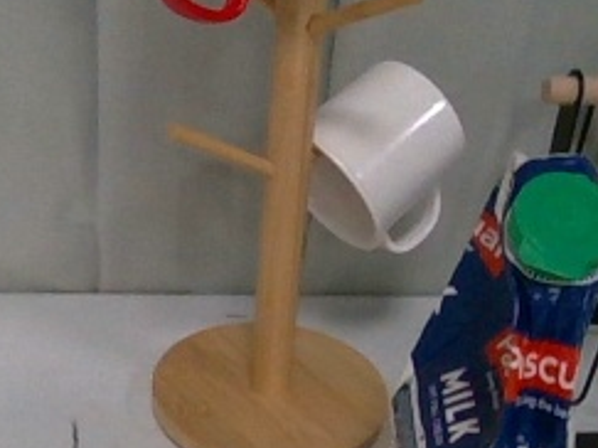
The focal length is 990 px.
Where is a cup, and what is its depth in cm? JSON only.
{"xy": [390, 134], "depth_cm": 45.6}
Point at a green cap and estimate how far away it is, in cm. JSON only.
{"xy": [564, 220], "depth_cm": 27.8}
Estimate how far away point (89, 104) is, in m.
0.538
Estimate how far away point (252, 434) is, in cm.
49.5
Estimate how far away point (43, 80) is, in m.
0.527
